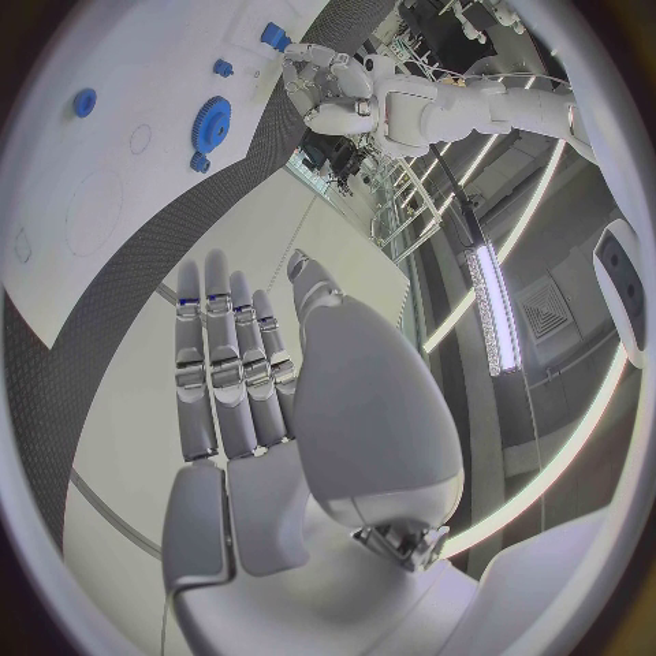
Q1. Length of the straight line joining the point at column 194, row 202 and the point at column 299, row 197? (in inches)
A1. 36.4 in

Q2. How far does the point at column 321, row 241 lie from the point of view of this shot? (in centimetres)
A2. 108.0 cm

